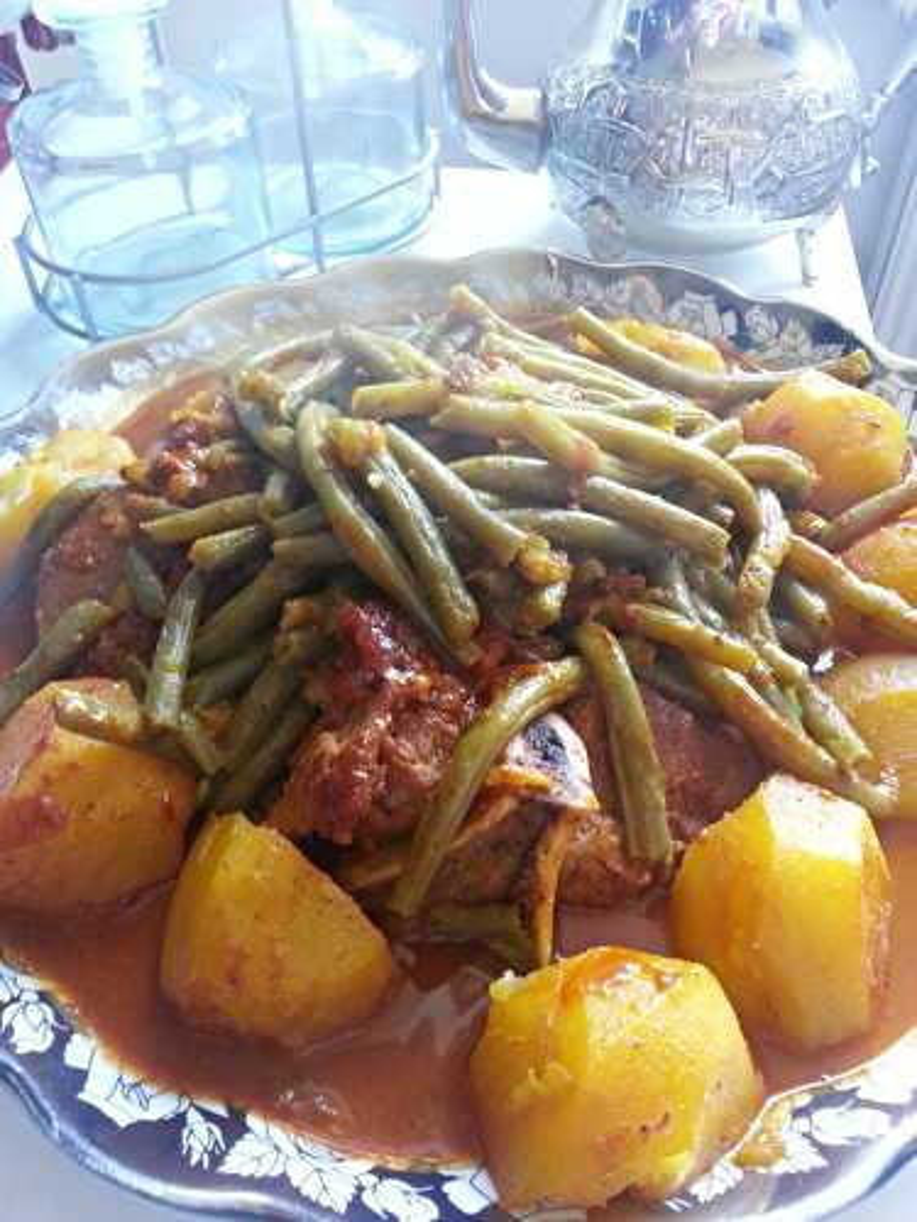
the depth at the roasted potato chunk at pixel (610,1079)?
=> Roughly 385 mm from the viewpoint.
Between the surface at (803,35) and the green bean at pixel (685,375), how far is it?
=> The distance is about 188 mm.
From the camera, how far is the green bean at pixel (685,375)?
=> It's about 549 mm away.
What is the depth value of the browned meat piece at pixel (372,734)?
=> Close to 432 mm.
Find the real distance, not the image one, between the browned meat piece at pixel (372,734) and the roasted potato chunk at pixel (610,1079).
=> Roughly 101 mm.
What's the as-the-crow-flies distance from the surface at (722,580) to the surface at (644,580)?
=> About 26 mm apart.
